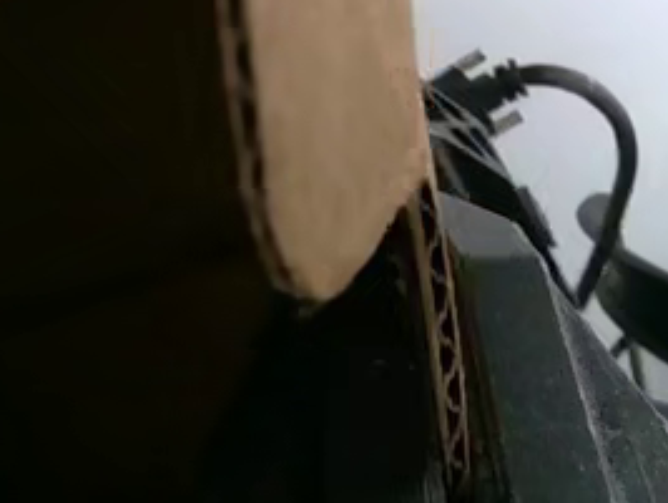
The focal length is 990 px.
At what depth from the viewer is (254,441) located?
68 mm

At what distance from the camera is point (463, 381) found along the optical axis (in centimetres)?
6.9

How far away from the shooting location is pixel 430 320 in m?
0.072

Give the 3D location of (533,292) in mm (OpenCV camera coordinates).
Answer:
(15, 3, 74)

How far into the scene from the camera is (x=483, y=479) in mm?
64

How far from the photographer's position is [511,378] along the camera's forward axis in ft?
0.224

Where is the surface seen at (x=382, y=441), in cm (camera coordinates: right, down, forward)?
(0.3, 1.2, 6.6)

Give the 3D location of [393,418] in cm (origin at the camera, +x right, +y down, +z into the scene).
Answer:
(0.4, 1.1, 6.7)

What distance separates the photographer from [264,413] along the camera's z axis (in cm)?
7.0

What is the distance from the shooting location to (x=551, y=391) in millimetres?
68

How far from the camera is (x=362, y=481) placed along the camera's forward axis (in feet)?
0.209

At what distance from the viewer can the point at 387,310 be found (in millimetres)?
73
